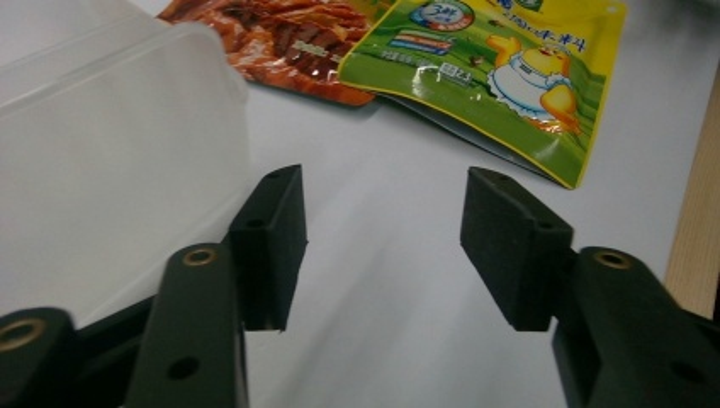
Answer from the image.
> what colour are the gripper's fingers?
the gripper's fingers are black.
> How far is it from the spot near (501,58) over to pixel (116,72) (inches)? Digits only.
7.7
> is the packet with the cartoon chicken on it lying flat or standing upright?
it's lying flat on the white surface.
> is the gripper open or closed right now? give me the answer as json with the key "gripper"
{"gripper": "open"}
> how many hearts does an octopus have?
three hearts
